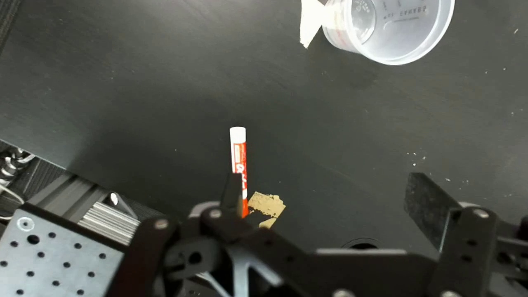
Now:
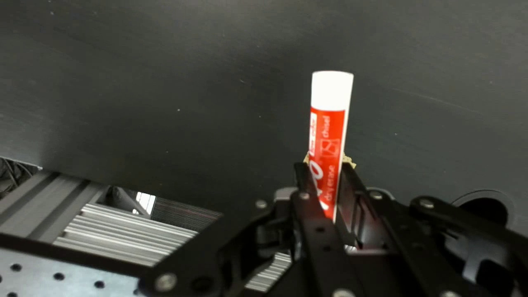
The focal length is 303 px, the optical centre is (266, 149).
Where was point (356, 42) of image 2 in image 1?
[293, 129]
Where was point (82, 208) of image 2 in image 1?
[94, 204]
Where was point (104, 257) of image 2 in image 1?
[108, 238]
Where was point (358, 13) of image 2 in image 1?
[296, 113]
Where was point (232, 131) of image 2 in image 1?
[205, 170]
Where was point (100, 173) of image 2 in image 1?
[107, 181]
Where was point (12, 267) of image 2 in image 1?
[49, 234]
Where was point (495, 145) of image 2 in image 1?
[376, 209]
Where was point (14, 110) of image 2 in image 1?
[62, 131]
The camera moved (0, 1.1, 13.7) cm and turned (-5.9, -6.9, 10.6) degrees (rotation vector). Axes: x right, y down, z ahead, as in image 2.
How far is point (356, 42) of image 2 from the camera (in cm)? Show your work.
In image 1: (293, 129)
Lens distortion: small
Without the rotation = (293, 129) rotated by (5.9, 6.9, -10.6) degrees = (324, 89)
Disparity in y = 89 - 42 = 47 px
Pixels from centre = 89 - 149 = -60 px
Depth = (focal length · move down - pixels from centre · move ahead) / disparity = (303 · 1.1 - (-60) · 13.7) / 47 = (333.3 - (-822)) / 47 = 1155.3 / 47 = 24.6 cm
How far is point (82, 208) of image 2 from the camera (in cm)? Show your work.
In image 1: (94, 204)
Lens distortion: small
Without the rotation = (94, 204) rotated by (5.9, 6.9, -10.6) degrees = (151, 195)
Disparity in x = 151 - 82 = 69 px
Pixels from centre = 151 - 266 = -115 px
Depth = (focal length · move right - pixels from centre · move ahead) / disparity = (303 · 0 - (-115) · 13.7) / 69 = (0 - (-1575.5)) / 69 = 1575.5 / 69 = 22.8 cm
